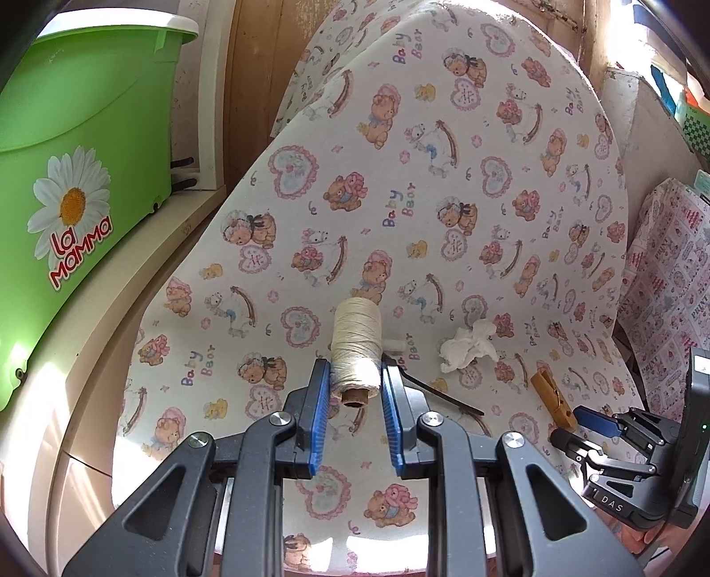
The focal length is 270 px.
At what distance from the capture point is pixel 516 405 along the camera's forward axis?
0.644 feet

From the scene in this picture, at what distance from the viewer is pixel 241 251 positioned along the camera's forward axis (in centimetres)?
18.5

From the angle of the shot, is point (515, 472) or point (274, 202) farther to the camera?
point (274, 202)

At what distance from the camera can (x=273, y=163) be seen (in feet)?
0.514

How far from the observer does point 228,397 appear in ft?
0.558

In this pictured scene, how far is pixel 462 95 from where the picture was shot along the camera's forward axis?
159 millimetres

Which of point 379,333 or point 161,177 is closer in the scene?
point 379,333

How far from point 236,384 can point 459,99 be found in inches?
10.92

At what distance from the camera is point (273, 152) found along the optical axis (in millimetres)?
156

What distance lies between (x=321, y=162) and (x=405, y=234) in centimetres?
9.2

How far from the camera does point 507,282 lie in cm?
24.7

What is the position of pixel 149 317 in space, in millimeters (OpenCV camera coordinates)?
(-185, 19, 197)

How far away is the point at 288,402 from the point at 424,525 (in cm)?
12.8

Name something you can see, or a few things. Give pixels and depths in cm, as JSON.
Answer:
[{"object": "bear-print board", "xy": [400, 178], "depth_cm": 19.4}]

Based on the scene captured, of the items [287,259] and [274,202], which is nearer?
[274,202]

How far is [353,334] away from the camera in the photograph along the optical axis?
123 mm

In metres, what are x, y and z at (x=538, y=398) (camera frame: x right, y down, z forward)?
(0.177, 0.097, 0.202)

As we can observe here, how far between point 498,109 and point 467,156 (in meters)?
0.054
